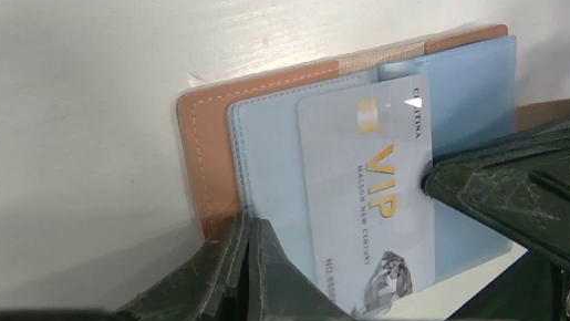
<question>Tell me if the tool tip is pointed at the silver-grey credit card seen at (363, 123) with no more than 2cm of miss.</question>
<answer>No.</answer>
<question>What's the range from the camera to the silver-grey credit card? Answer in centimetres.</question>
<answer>That's 16.2cm.</answer>
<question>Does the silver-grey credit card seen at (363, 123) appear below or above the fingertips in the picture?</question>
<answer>The silver-grey credit card seen at (363, 123) appears above the fingertips in the picture.</answer>
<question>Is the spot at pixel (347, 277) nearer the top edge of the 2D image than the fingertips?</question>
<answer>No.</answer>
